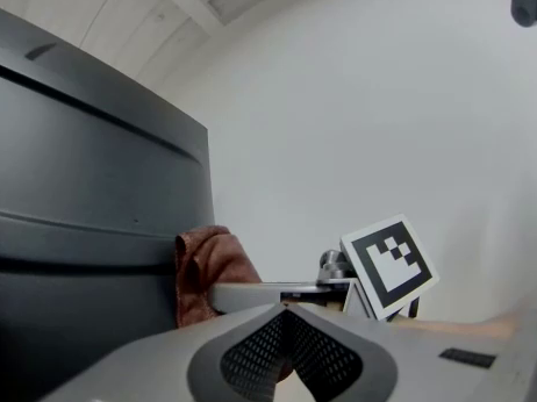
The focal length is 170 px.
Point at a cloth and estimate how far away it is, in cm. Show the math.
Pixel: (206, 270)
Opposite edges: (175, 283), (249, 258)
Size in pixels = √((249 − 175)² + (283 − 258)²) = 78 px
Real size ≈ 7.5 cm
Distance from the camera = focal length × real size / size in pixels = 170 × 7.5 / 78 = 16.3 cm
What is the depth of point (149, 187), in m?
0.145
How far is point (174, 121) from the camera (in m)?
0.209
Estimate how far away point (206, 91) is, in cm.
60.1
